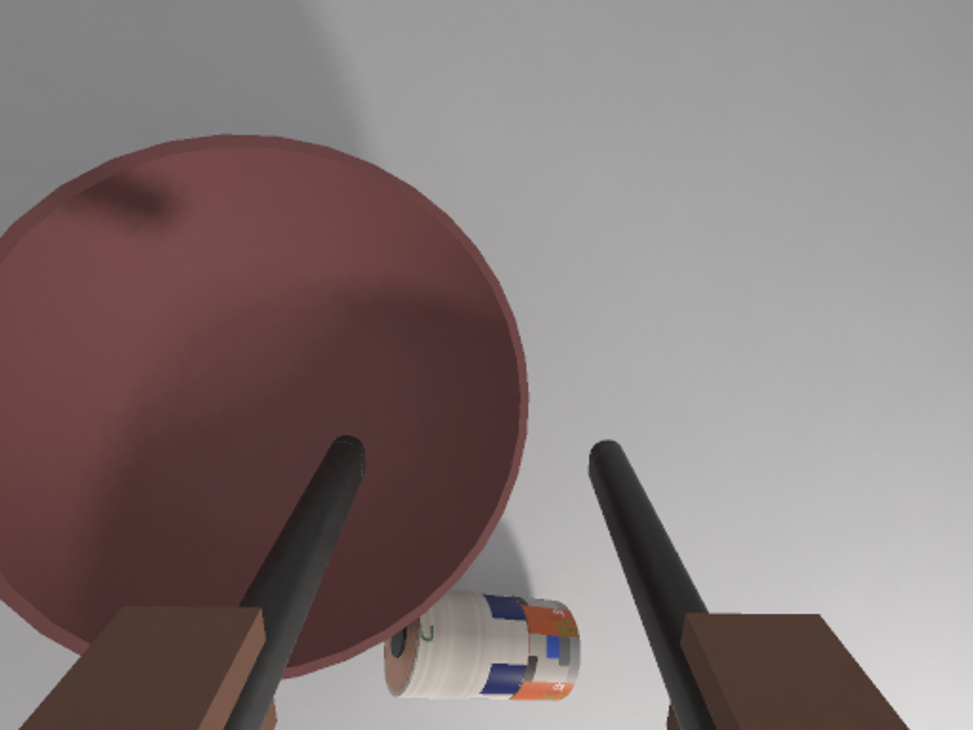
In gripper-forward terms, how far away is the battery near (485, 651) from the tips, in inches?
0.5 in

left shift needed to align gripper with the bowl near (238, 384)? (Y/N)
Y

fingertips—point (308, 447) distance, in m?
0.069 m

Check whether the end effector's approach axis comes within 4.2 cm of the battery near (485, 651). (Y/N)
N

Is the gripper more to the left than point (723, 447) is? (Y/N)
Y

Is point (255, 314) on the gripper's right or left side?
left

